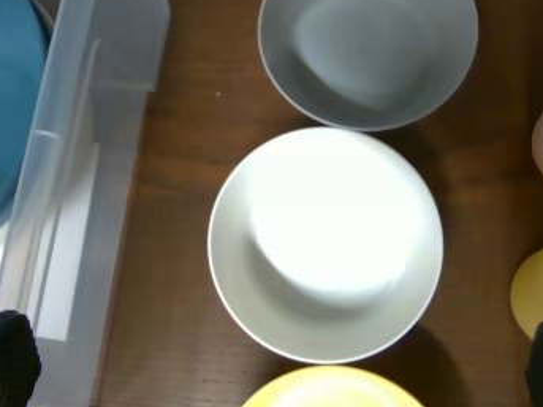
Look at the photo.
Relative to the camera, pixel [265, 227] sits at a depth of 0.308 m.
Pixel [241, 48] is at a depth of 0.331 m.
The distance from the camera to pixel [277, 68] is 0.298 m.
Pixel [483, 323] sits 0.293 m from the camera.
The straight-line distance between pixel [265, 227] and pixel [380, 43] is 0.135 m.
The distance between the lens and pixel [217, 390] is 0.306 m.
Seen from the camera, pixel [380, 43] lies at a depth of 0.316 m.
The real-world distance between pixel [483, 323] and pixel [241, 48] is approximately 0.222 m.
